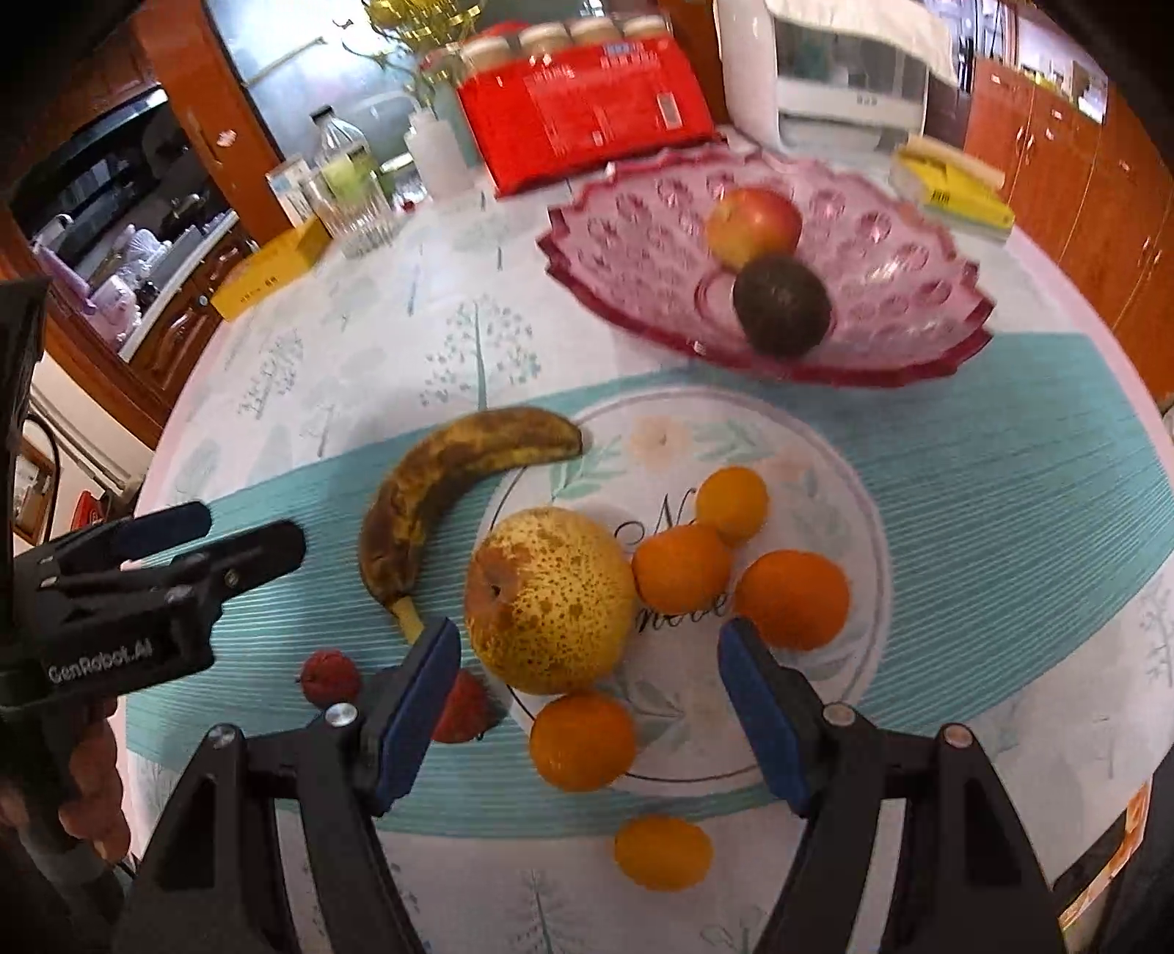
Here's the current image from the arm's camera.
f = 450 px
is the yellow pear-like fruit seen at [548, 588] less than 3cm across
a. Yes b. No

b.

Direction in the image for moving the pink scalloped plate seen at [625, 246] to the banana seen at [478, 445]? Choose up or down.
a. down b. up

a.

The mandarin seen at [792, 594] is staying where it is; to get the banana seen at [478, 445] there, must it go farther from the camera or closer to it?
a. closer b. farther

a.

